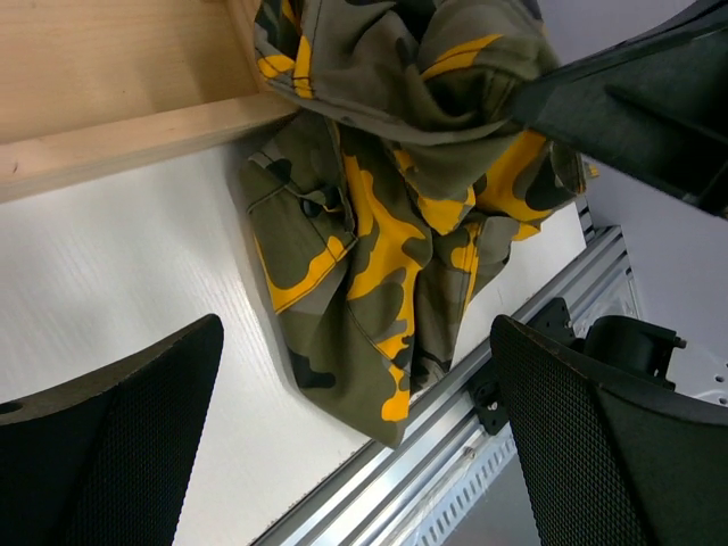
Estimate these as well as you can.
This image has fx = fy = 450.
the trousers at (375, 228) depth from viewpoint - 0.317 metres
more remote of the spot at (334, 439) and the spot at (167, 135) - the spot at (334, 439)
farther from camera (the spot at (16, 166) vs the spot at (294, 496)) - the spot at (294, 496)
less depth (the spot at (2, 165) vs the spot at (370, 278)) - the spot at (2, 165)
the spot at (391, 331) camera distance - 0.343 metres
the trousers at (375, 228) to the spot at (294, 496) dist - 0.214 metres
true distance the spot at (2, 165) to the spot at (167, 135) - 0.076 metres
